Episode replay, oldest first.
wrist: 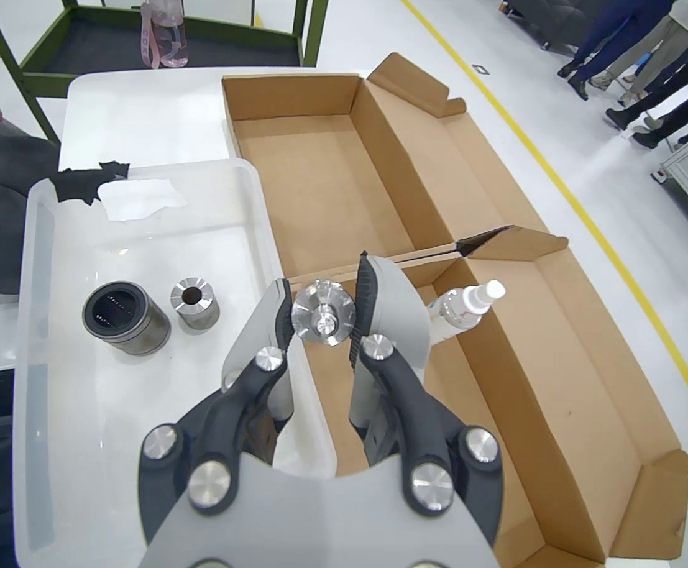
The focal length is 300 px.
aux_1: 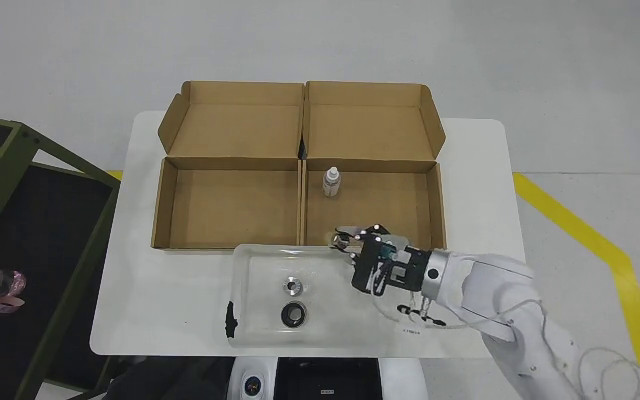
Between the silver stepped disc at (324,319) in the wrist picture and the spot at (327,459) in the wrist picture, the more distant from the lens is the spot at (327,459) in the wrist picture.
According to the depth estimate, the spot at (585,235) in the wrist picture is 153.9 centimetres from the camera.
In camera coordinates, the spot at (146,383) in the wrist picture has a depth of 28.0 centimetres.
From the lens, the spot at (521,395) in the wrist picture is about 30.4 centimetres away.
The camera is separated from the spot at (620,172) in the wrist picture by 198.7 centimetres.
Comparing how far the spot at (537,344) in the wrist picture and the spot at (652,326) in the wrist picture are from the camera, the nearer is the spot at (537,344) in the wrist picture.
